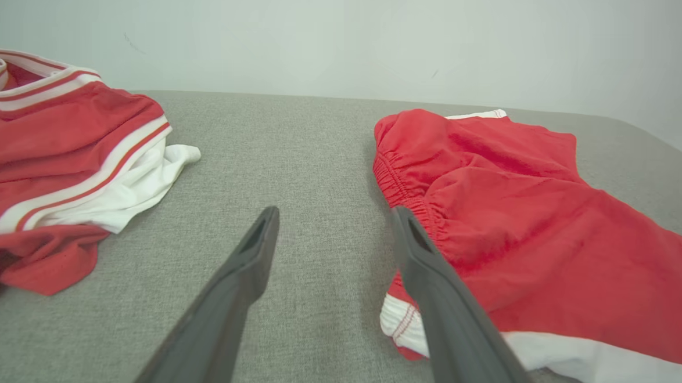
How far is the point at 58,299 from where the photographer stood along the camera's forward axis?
14.8 centimetres

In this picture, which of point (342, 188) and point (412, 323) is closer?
point (412, 323)

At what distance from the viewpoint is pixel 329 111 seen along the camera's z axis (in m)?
0.356

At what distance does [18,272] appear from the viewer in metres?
0.140

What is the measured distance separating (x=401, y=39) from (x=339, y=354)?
1.823 feet

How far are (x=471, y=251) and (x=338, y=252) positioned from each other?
3.23 inches

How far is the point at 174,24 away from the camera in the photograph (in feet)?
1.491

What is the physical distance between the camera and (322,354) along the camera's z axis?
153 mm

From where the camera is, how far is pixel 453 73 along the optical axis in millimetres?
607

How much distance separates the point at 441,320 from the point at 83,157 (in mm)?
244

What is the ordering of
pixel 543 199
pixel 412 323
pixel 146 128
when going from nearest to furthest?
1. pixel 412 323
2. pixel 146 128
3. pixel 543 199

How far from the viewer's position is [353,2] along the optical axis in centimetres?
48.5

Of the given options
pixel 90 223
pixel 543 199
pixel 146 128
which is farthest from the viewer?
pixel 543 199

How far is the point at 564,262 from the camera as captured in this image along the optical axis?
0.668 ft

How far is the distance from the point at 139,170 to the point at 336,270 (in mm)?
162

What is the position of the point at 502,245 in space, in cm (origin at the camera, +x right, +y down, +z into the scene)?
(10.3, 3.5, 18.4)

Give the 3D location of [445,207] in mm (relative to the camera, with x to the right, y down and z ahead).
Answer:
(61, 9, 169)

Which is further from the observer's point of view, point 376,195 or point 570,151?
point 570,151

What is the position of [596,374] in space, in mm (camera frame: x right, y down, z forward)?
(154, 111, 168)

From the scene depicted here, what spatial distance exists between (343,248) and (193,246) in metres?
0.100

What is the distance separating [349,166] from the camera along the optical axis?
0.263 meters

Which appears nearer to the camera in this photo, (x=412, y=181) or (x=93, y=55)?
(x=412, y=181)

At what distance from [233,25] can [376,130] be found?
0.379 m
